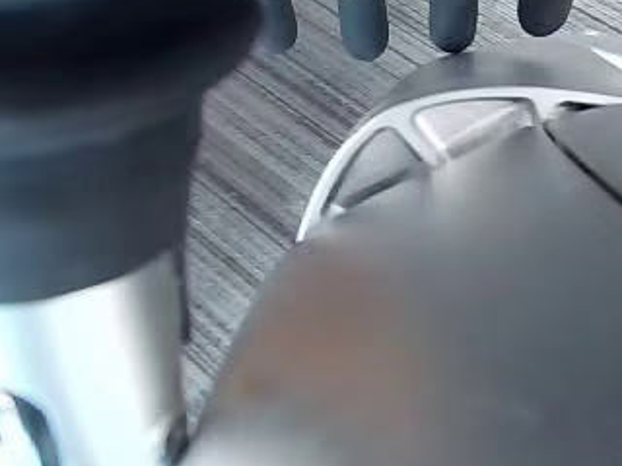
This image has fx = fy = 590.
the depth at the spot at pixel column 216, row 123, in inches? 28.0
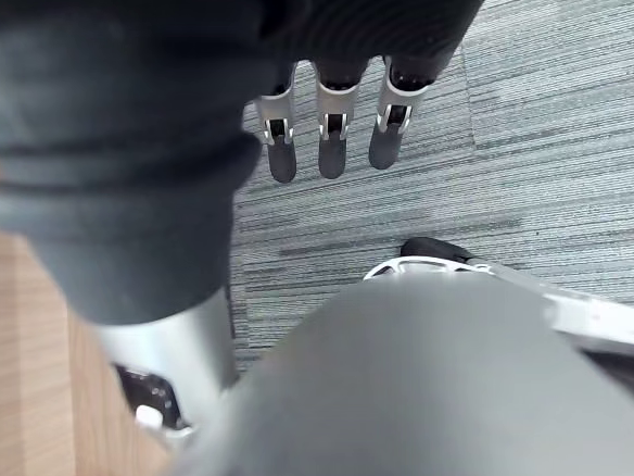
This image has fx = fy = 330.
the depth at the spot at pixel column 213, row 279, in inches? 2.8
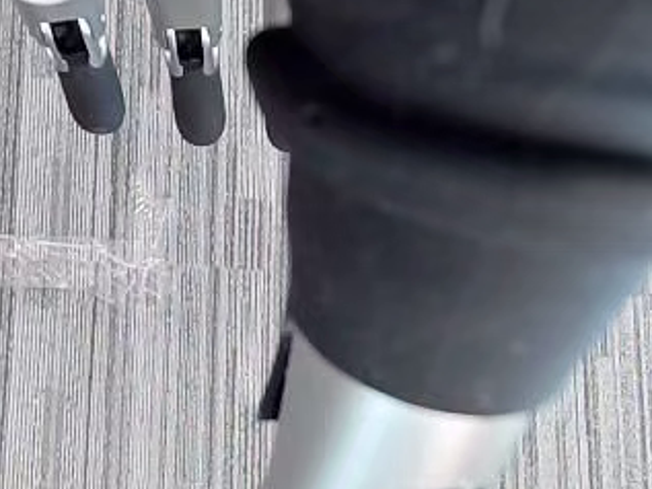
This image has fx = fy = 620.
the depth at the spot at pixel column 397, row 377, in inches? 2.6
